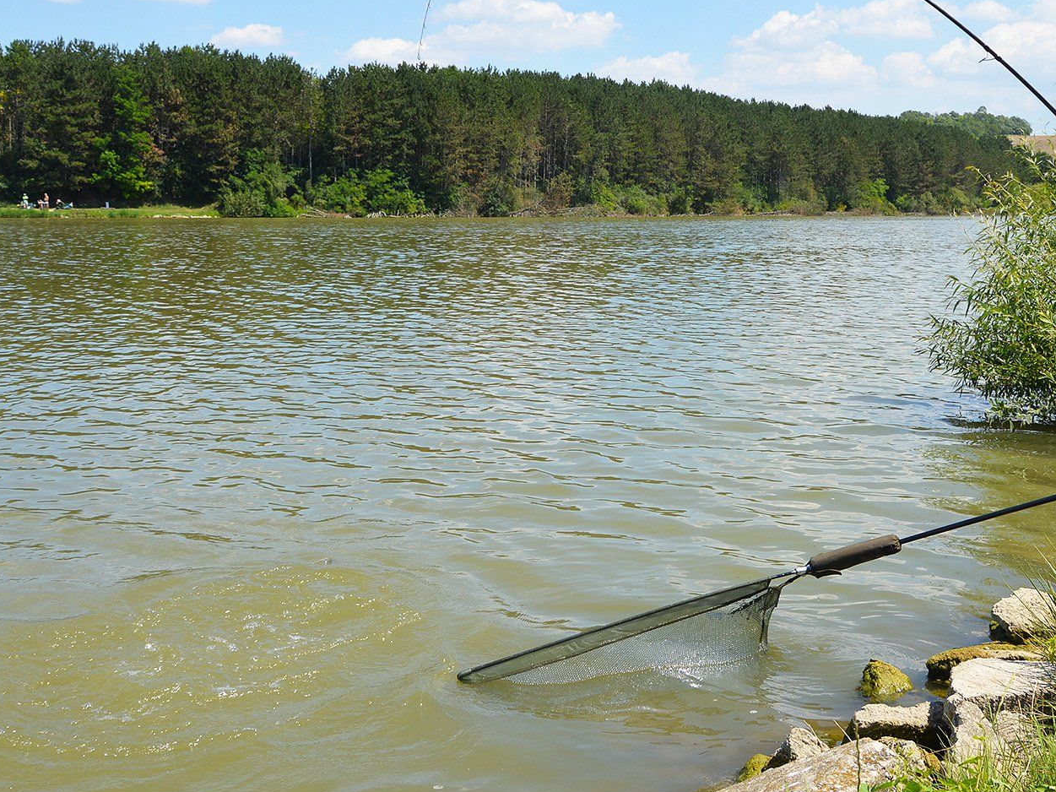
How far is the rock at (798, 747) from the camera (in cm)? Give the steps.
Opposite edges: (767, 766), (829, 746)
Physical size ≈ 30.6 cm
Size in pixels = √((829 - 767)² + (766 - 746)²) = 65 px
Focal length ≈ 1090 px
Distance from the camera = focal length × physical size / size in pixels = 1090 × 30.6 / 65 = 513.1 cm
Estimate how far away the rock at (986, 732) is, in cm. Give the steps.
Opposite edges: (952, 732), (1035, 732)
Physical size ≈ 33.6 cm
Size in pixels = 1035 - 952 = 83 px
Distance from the camera = focal length × physical size / size in pixels = 1090 × 33.6 / 83 = 441.3 cm
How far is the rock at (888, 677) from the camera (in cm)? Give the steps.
Opposite edges: (858, 687), (913, 687)
Physical size ≈ 31.2 cm
Size in pixels = 913 - 858 = 55 px
Distance from the camera = focal length × physical size / size in pixels = 1090 × 31.2 / 55 = 618.3 cm
